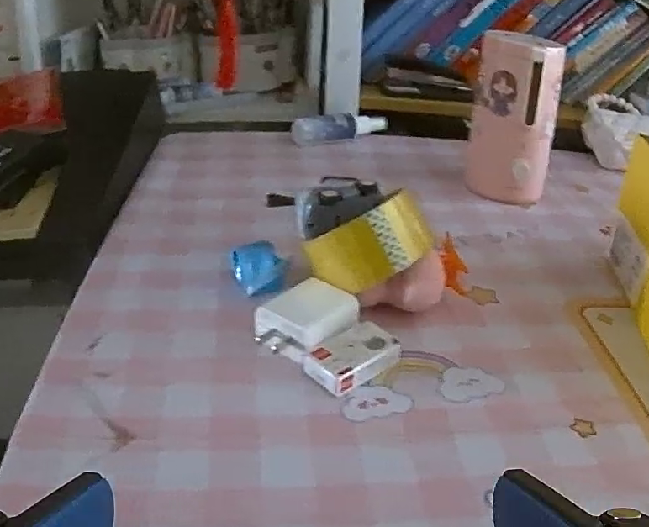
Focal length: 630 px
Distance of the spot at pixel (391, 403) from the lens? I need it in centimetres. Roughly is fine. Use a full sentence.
From where the picture was taken, the spot at pixel (391, 403) is about 35 centimetres away.
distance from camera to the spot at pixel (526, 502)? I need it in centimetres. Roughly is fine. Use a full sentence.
From the viewpoint of this photo, the spot at pixel (526, 502) is 12 centimetres away.
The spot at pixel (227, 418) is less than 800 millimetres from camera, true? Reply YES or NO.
YES
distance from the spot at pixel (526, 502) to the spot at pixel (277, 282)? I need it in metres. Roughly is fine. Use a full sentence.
The segment joining the spot at pixel (526, 502) and the spot at pixel (277, 282) has a length of 0.34 metres.
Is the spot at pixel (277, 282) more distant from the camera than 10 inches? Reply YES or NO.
YES
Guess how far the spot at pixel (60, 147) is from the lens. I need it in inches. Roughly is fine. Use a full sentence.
Along the camera's viewing axis, the spot at pixel (60, 147) is 23 inches out.
